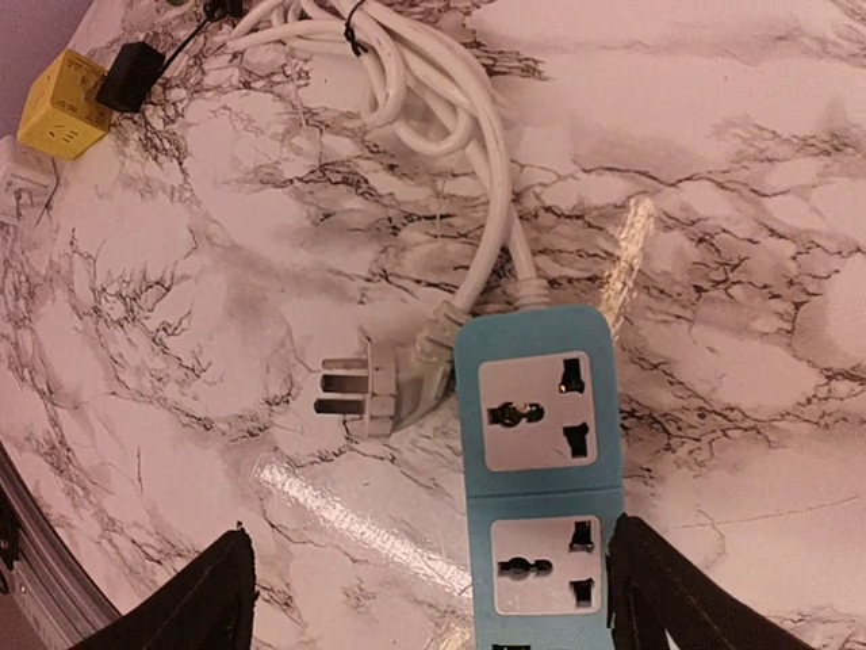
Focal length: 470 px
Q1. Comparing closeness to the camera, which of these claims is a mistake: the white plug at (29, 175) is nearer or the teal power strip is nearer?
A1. The white plug is nearer.

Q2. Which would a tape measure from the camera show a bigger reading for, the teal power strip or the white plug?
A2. The white plug.

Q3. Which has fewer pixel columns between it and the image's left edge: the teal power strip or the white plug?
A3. The white plug.

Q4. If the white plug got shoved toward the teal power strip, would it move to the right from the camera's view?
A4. Yes.

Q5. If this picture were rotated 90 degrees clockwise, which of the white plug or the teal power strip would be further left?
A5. The teal power strip.

